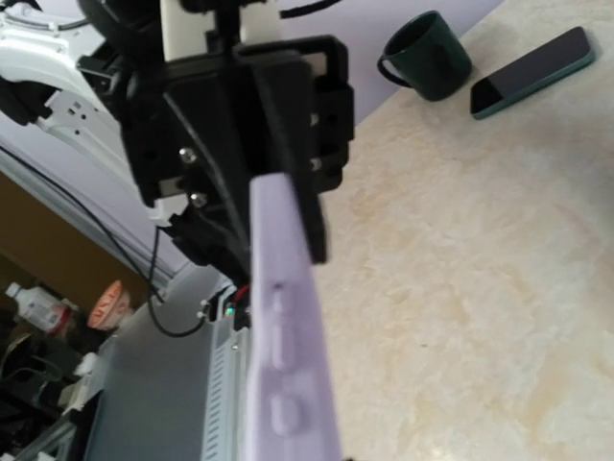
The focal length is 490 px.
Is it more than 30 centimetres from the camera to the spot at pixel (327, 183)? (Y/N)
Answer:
N.
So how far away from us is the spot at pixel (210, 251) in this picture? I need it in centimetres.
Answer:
About 60.1 centimetres.
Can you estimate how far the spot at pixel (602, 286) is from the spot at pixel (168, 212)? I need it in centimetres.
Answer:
About 44.3 centimetres.
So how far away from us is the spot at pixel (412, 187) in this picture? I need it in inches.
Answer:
About 20.9 inches.
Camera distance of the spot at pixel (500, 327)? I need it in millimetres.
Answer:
About 334 millimetres.
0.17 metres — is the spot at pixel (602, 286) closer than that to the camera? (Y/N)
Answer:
N.
